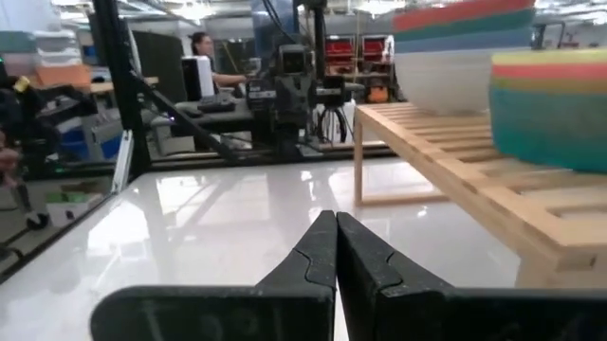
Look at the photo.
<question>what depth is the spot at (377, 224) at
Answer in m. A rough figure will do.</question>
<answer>0.52 m.</answer>
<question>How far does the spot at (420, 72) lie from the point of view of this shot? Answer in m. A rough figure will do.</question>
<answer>0.36 m.</answer>
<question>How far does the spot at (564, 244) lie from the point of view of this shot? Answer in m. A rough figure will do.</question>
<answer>0.13 m.</answer>
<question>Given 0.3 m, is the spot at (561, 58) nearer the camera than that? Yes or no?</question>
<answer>Yes.</answer>
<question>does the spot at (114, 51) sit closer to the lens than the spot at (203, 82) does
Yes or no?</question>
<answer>Yes.</answer>
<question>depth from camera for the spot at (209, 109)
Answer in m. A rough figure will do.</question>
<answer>1.35 m.</answer>
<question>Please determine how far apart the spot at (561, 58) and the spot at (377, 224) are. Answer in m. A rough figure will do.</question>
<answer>0.38 m.</answer>
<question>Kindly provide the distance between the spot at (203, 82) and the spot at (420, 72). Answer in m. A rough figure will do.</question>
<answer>1.94 m.</answer>
